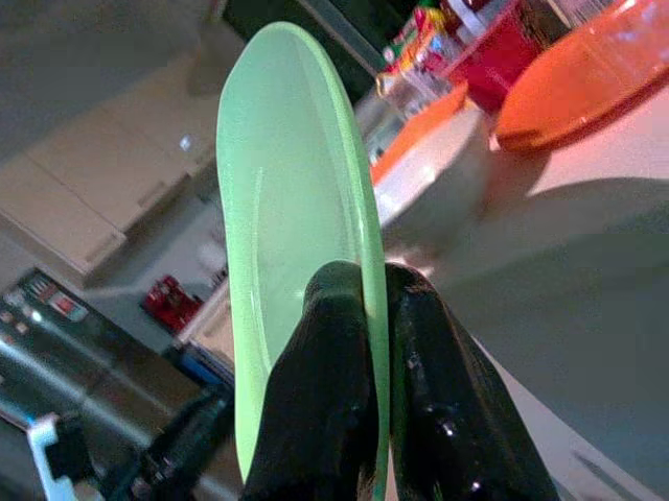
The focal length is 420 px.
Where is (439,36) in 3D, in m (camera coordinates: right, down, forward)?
(0.152, -0.307, 0.609)

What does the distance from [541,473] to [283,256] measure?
0.486ft

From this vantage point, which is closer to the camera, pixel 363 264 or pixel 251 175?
pixel 363 264

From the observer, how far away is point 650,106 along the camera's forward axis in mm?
289

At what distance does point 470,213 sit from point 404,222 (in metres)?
0.075

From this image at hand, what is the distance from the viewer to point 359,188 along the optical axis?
77 millimetres

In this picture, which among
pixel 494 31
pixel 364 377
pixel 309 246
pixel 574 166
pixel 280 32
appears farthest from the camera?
pixel 494 31

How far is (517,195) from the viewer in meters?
0.359

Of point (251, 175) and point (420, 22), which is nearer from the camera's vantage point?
point (251, 175)

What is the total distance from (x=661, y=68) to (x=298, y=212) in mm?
288

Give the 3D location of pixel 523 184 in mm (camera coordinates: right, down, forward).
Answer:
(164, -55, 365)

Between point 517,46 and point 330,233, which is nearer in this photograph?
point 330,233

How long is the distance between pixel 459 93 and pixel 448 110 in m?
0.025

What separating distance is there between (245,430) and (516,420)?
17.6 cm

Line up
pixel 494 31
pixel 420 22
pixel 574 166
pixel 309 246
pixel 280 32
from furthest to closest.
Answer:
pixel 420 22 > pixel 494 31 > pixel 574 166 > pixel 309 246 > pixel 280 32

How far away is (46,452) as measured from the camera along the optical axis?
0.823 feet

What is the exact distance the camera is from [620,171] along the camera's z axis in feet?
0.908

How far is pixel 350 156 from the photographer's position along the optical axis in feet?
0.263

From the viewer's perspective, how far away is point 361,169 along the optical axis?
0.079 metres

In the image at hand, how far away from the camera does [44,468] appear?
0.812ft

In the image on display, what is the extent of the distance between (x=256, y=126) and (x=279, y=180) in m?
0.025

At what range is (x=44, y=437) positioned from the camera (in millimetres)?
250

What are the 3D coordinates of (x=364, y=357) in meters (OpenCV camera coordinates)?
(0.004, 0.016, 0.063)
